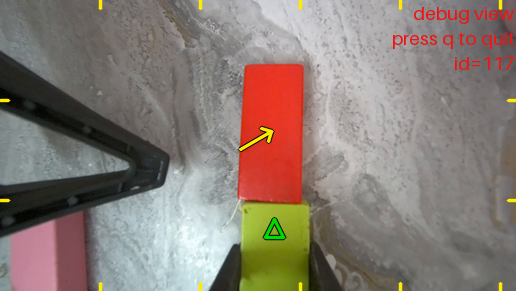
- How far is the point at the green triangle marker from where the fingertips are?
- 1.9 cm
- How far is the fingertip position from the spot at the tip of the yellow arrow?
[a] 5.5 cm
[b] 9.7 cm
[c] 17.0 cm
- a
